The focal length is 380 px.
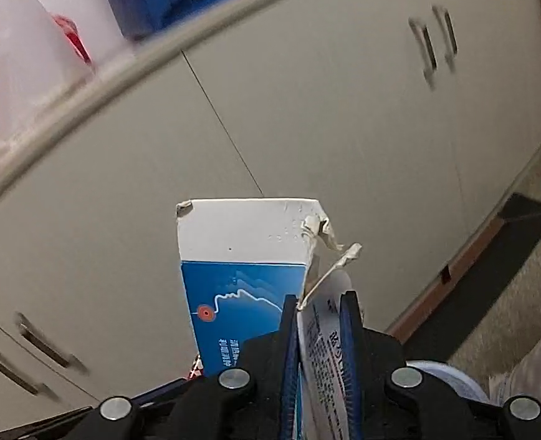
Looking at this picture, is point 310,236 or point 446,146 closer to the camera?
point 310,236

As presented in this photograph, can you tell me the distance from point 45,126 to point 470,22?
71.5cm

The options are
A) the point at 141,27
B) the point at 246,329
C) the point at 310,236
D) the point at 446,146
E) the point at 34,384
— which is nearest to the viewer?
the point at 310,236

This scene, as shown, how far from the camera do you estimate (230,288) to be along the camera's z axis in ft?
0.491

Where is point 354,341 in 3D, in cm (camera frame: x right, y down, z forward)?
(2.0, 2.9, 8.8)

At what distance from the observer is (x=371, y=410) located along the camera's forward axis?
6.6 centimetres

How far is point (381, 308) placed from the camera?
2.483ft

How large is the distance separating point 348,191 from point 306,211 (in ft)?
1.537

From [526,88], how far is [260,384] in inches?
39.75

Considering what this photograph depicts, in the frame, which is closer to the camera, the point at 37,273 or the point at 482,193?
the point at 37,273

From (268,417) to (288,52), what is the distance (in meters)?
0.453

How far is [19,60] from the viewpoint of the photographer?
1.311 feet

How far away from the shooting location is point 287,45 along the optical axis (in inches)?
17.43

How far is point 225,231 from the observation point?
14.4 centimetres

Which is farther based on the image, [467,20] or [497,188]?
[497,188]

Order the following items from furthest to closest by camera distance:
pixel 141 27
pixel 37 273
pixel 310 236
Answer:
pixel 141 27 > pixel 37 273 > pixel 310 236

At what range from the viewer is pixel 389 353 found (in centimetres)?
8.3

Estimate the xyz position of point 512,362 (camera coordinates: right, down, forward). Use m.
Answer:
(0.500, 0.310, 0.654)

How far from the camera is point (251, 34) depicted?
0.415 m

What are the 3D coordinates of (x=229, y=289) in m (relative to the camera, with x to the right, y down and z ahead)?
(-0.017, 0.027, 0.150)

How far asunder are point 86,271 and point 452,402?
441 millimetres

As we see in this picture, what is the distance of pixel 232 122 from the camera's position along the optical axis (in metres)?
0.448

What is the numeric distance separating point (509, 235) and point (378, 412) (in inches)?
39.63
